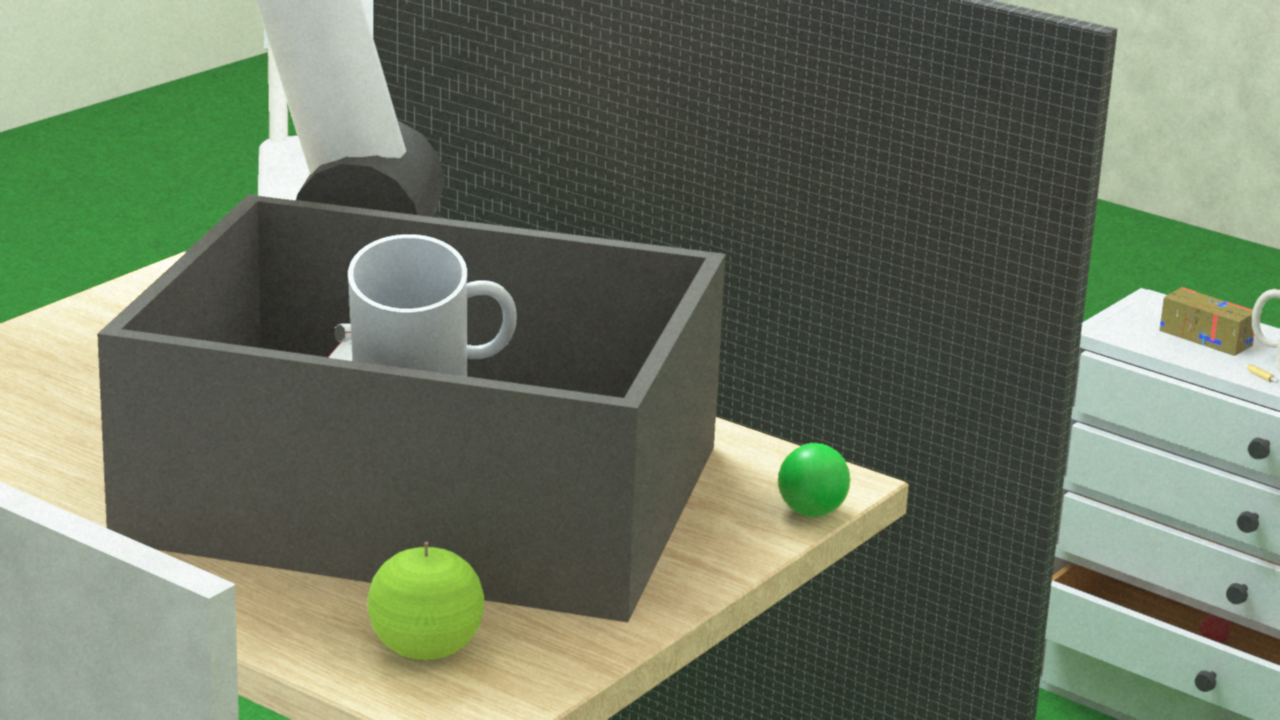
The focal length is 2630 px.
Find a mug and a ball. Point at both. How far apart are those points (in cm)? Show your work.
Mug: pixel (414, 286), depth ≈ 196.3 cm
Ball: pixel (814, 480), depth ≈ 201.3 cm
Difference in the image plane ≈ 33.5 cm
Depth difference = 201.3 − 196.3 = 5.0 cm
Total distance = √(difference in the image plane² + depth difference²) = √(33.5² + 5.0²) = 33.9 cm
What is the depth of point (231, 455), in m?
1.908
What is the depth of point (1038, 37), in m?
2.198
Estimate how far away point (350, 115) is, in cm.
217.8
